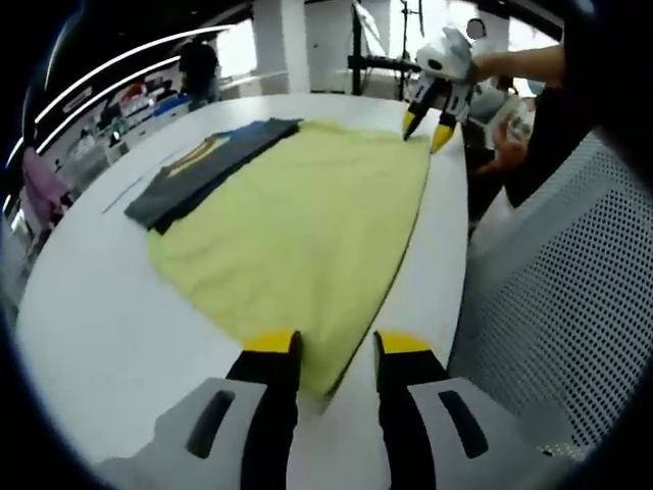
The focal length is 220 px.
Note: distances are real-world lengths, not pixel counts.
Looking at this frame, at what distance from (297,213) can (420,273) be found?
0.389 feet

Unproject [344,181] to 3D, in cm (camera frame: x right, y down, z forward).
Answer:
(0.9, -6.3, 23.2)

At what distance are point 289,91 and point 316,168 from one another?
4.418m

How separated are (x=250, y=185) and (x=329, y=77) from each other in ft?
17.250

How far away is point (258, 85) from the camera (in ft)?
7.922

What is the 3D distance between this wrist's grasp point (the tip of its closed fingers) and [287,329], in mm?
28

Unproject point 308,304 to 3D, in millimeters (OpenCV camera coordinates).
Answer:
(-18, 43, 136)

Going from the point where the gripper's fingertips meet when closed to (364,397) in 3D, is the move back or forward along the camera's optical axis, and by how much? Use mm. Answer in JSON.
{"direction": "back", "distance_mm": 27}

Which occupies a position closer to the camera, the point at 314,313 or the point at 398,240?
the point at 314,313

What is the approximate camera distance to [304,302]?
137 mm

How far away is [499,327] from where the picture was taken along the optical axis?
0.340 feet

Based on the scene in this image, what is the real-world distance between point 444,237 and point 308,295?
126 mm

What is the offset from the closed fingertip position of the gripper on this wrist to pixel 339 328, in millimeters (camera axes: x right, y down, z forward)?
(5, 4, 1)

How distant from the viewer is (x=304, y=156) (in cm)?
27.6

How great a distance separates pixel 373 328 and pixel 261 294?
78 mm

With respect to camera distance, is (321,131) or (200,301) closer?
(200,301)

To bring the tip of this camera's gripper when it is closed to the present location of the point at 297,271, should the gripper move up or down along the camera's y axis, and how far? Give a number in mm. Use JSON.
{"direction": "up", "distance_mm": 27}

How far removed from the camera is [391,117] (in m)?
0.411

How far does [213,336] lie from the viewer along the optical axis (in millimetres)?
120

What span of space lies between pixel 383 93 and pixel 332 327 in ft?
7.440

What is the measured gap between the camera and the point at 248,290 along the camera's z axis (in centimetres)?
14.2

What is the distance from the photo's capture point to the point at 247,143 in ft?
1.043

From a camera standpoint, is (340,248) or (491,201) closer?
(340,248)

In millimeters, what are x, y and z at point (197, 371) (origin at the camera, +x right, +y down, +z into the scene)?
(-91, 87, 101)

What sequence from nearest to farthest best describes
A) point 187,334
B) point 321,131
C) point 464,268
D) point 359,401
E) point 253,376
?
point 253,376
point 359,401
point 187,334
point 464,268
point 321,131

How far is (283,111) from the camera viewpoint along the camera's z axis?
0.476 m

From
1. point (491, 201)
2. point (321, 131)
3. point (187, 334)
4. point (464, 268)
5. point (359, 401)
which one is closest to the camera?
point (359, 401)
